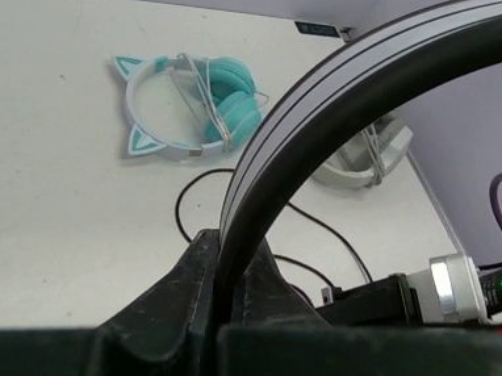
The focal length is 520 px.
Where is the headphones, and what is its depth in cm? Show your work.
Position in the image: (224, 80)
Edge pixels: (123, 108), (259, 105)
Size in the image = √((259 − 123)² + (108 − 105)²) = 136 px
Real size ≈ 18.8 cm
Depth = focal length × real size / size in the image = 520 × 18.8 / 136 = 71.9 cm
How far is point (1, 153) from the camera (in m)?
0.606
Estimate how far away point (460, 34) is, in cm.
8.7
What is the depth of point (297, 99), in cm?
11.2
